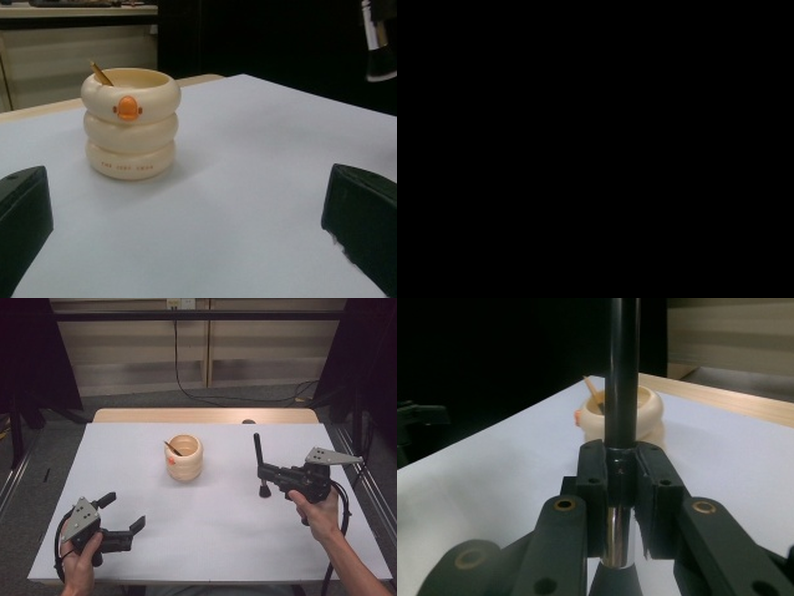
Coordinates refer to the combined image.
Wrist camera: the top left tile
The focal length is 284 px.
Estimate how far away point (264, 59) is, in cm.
124.0
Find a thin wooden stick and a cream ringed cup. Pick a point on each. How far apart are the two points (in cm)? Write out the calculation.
Thin wooden stick: at (101, 74), depth ≈ 25.7 cm
Cream ringed cup: at (131, 123), depth ≈ 26.4 cm
Offset across the image ≈ 5.2 cm
Depth offset = 26.4 - 25.7 = 0.7 cm
Distance = √(offset across the image² + depth offset²) = √(5.2² + 0.7²) = 5.2 cm
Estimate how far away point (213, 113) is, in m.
0.483
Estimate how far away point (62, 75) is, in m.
1.520
